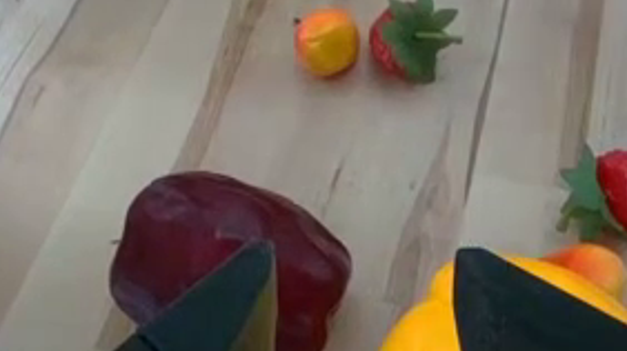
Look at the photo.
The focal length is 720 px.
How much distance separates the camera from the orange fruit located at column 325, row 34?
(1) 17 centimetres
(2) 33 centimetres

2

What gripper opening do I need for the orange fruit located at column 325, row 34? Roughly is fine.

3 centimetres

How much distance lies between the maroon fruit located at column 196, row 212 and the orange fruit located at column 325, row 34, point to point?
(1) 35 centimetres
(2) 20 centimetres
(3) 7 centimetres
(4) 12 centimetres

4

